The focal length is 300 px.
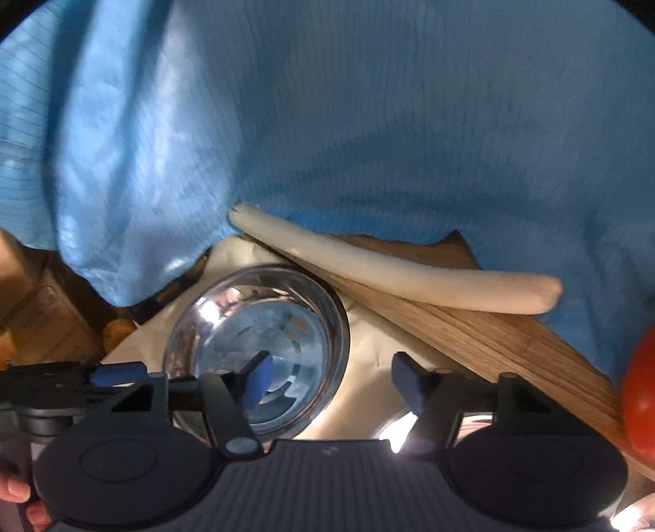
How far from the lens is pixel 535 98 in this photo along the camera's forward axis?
77 millimetres

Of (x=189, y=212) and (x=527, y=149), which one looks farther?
(x=189, y=212)

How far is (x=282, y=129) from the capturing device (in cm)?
18.0

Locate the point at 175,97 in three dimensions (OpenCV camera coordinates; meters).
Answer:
(-0.099, -0.118, 0.146)

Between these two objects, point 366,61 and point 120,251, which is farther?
point 120,251

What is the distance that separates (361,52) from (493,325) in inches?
6.16

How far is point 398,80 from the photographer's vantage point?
0.113 m

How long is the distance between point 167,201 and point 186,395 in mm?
187

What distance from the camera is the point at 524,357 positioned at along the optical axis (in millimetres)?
135

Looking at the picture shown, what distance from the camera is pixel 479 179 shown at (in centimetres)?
13.4

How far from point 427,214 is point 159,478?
0.184 meters

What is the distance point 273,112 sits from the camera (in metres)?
0.169

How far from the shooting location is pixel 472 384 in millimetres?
81

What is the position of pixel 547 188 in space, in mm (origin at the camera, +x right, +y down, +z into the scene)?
(97, -42, 106)

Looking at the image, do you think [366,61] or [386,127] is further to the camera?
[386,127]

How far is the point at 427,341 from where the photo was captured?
0.164 meters

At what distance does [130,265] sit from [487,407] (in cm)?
30.1

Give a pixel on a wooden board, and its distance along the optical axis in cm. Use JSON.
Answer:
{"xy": [470, 332], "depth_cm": 15.3}
